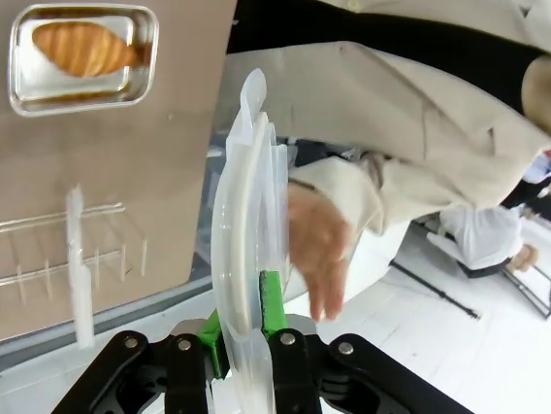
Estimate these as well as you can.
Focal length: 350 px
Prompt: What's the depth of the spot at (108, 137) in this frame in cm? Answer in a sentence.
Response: The camera is separated from the spot at (108, 137) by 46.4 centimeters.

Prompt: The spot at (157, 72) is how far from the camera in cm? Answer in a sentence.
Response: The range from the camera to the spot at (157, 72) is 47.7 centimeters.

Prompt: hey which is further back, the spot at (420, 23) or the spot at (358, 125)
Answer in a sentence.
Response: For the spot at (420, 23) versus the spot at (358, 125), the deeper object is the spot at (358, 125).

